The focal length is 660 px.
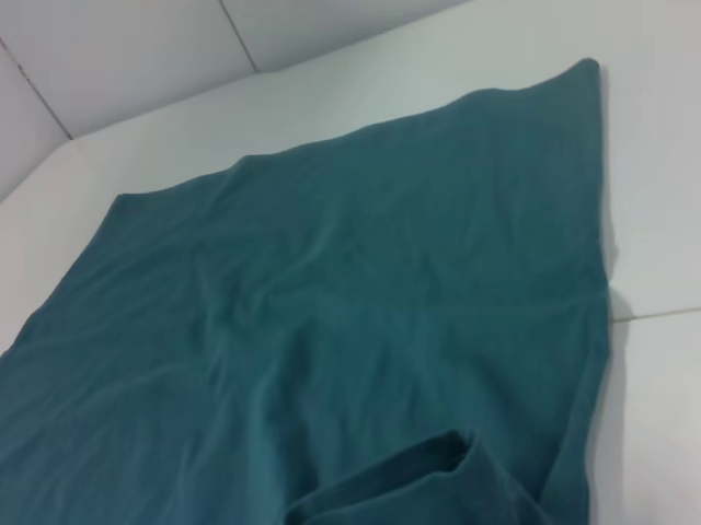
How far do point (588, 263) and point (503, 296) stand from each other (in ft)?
0.165

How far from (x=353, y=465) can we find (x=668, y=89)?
0.351 m

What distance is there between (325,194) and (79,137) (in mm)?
701

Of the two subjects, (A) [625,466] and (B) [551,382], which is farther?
(B) [551,382]

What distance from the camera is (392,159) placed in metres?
0.571

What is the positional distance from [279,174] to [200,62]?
404 mm

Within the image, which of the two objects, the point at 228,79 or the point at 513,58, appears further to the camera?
the point at 228,79

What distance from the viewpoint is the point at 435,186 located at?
50.8 centimetres

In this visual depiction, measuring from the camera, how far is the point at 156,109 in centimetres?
102.3

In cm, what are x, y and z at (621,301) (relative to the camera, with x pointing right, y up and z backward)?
(13.6, -1.9, -34.4)

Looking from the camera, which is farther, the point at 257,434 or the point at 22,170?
the point at 22,170

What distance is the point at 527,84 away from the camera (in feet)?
1.891

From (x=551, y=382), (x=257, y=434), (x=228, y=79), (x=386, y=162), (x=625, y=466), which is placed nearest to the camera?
(x=625, y=466)

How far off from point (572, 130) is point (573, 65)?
4.40 inches

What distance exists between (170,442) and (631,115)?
1.247 feet

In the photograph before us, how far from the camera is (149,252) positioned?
2.067 feet

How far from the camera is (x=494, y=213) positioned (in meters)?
0.449

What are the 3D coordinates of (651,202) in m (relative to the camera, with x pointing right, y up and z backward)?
(0.172, 0.036, -0.392)

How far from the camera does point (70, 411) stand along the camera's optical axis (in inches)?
18.94

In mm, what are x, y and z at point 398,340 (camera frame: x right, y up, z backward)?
(24, -45, -389)

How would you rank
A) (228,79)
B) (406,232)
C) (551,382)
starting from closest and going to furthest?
(551,382) < (406,232) < (228,79)

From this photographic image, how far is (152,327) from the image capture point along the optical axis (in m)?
0.522

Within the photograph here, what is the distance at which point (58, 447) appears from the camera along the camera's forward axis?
0.454 m
